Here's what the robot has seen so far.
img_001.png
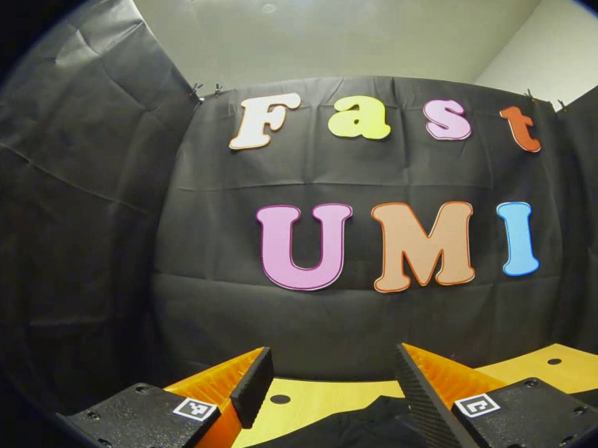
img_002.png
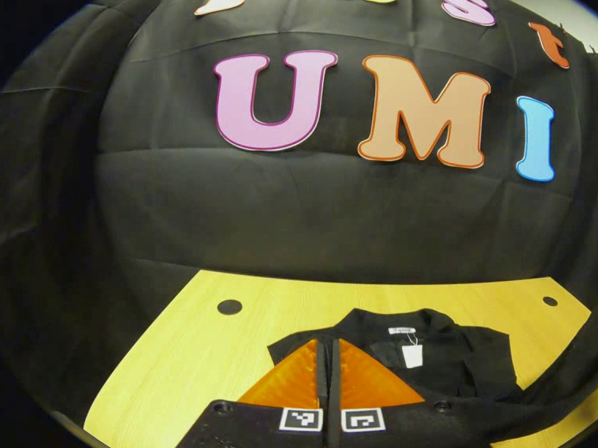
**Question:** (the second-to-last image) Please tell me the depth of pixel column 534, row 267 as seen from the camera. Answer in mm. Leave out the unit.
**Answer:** 536

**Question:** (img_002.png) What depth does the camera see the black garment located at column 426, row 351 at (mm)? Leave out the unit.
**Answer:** 321

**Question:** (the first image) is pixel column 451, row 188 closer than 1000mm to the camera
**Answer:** Yes

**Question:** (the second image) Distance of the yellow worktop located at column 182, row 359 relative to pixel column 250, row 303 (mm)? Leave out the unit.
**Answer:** 198

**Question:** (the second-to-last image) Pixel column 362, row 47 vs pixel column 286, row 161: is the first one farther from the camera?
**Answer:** Yes

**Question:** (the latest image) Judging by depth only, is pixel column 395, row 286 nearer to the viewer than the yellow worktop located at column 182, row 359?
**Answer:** No

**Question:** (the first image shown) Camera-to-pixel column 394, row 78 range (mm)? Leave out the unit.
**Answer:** 855

